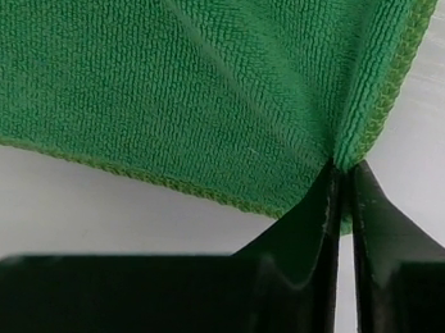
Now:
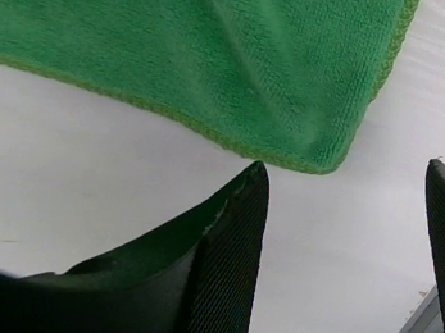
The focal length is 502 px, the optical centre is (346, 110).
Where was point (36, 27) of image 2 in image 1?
out of view
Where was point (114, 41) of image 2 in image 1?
[73, 101]
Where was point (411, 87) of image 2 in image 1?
[418, 134]
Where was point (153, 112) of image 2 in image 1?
[125, 175]
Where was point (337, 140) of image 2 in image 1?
hidden
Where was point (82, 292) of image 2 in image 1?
on the gripper
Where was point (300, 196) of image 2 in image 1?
hidden
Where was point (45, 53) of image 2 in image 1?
out of view
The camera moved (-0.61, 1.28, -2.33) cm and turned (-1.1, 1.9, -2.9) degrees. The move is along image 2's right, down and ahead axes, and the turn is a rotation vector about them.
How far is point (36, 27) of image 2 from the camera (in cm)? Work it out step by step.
Same point in image 1: out of view, so can't triangulate
Depth ≈ 15.5 cm
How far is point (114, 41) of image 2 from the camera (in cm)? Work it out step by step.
Same point in image 1: (73, 101)
Lens distortion: small
Corrected for the turn = (73, 101) rotated by (1.1, -1.9, 2.9) degrees = (52, 77)
Disparity in x = 52 - 114 = -62 px
Pixels from centre = 52 - 346 = -294 px
Depth = (focal length * move right - pixels from centre * move ahead) / disparity = (502 * (-0.61) - (-294) * (-2.33)) / (-62) = (-306.22 - 685.02) / (-62) = -991.24 / (-62) = 16.0 cm
